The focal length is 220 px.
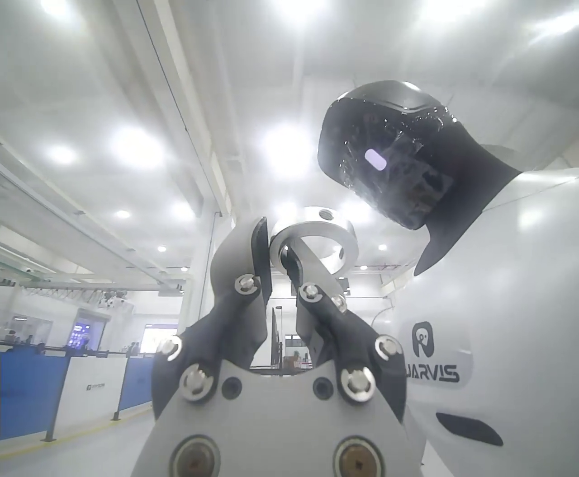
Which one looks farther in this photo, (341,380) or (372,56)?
(372,56)

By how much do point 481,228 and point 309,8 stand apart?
468.9 centimetres

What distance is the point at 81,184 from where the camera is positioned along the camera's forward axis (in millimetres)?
3971

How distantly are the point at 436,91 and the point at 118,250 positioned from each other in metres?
7.39

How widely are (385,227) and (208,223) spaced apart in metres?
5.19

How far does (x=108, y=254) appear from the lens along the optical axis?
17.159 ft

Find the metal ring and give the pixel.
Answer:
(348, 239)

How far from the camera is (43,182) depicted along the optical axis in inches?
133.61

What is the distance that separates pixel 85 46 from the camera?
2.56 m

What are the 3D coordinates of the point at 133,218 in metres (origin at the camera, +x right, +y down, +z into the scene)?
(-3.466, -0.465, 4.987)

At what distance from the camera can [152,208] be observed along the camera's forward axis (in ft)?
16.16

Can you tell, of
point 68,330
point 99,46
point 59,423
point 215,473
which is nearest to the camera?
point 215,473

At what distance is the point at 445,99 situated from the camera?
3.65m

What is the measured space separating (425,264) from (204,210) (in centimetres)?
605.6

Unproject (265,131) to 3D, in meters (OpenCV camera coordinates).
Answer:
(-0.322, -2.337, 4.687)

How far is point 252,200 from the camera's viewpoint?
614.7cm

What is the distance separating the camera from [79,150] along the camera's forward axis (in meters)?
3.52

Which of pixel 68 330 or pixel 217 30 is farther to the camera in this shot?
pixel 68 330
